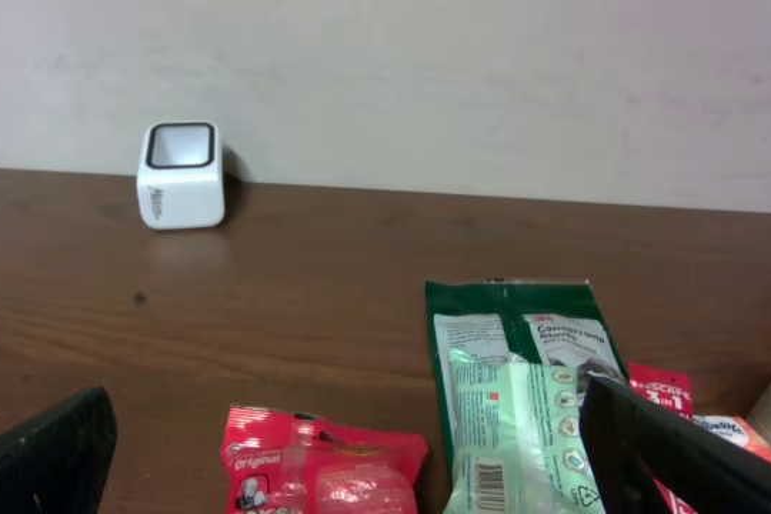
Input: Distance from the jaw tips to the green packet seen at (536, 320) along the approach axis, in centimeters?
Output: 23.1 centimeters
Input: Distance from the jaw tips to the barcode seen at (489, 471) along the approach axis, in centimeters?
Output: 9.7 centimeters
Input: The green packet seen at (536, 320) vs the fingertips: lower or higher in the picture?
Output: Higher
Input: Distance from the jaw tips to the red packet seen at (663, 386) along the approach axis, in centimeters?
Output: 14.7 centimeters
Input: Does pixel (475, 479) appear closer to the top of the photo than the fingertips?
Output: No
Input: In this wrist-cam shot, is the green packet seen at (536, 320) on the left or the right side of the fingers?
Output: Right
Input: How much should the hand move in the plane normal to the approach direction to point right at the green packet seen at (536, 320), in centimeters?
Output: Right: 14.9 centimeters, down: 12.2 centimeters
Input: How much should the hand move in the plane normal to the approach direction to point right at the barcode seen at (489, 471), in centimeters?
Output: Right: 7.6 centimeters, down: 12.8 centimeters
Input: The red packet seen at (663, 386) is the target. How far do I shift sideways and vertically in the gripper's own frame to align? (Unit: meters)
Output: Right: 0.192 meters, down: 0.114 meters
